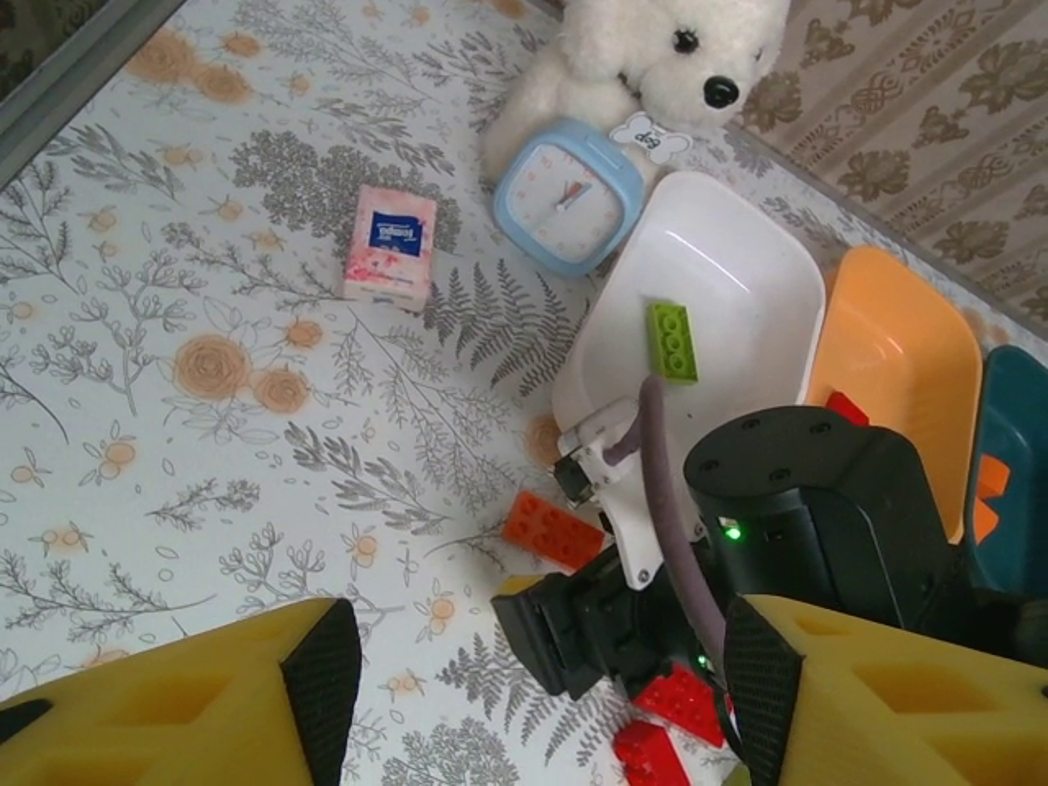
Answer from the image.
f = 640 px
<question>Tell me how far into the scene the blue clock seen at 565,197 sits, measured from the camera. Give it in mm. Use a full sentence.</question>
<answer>Seen from the camera, the blue clock seen at 565,197 lies at a depth of 434 millimeters.</answer>
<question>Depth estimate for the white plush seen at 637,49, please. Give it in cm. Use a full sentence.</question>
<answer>The white plush seen at 637,49 lies at roughly 36.8 centimeters from the camera.</answer>
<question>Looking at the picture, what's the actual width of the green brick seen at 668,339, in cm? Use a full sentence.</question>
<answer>The green brick seen at 668,339 is roughly 3.6 centimeters across.</answer>
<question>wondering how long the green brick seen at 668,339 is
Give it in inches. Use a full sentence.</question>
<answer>The span of the green brick seen at 668,339 along its longest direction is 2.6 inches.</answer>
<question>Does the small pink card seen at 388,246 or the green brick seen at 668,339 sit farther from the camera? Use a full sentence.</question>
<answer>Of the pair the small pink card seen at 388,246 and the green brick seen at 668,339, the one farther out is the green brick.</answer>
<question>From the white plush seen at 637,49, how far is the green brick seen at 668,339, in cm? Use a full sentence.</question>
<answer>The distance separating the white plush seen at 637,49 and the green brick seen at 668,339 is roughly 19.9 centimeters.</answer>
